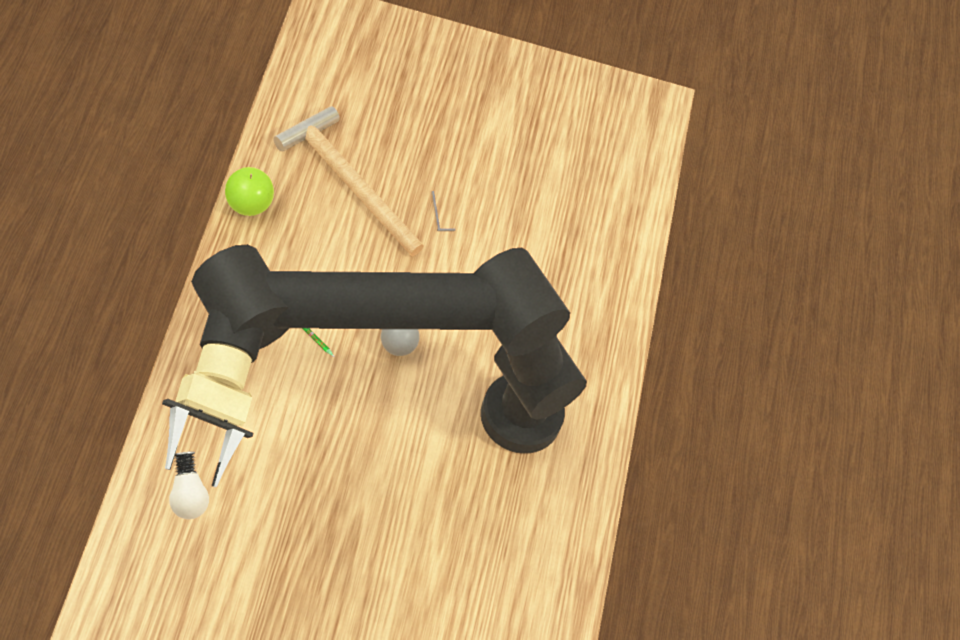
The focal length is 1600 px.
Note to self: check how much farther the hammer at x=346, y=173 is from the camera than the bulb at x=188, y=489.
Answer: 0.63 m
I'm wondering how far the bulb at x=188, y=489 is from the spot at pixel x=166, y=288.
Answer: 1.45 m
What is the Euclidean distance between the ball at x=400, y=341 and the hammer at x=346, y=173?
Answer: 0.32 m
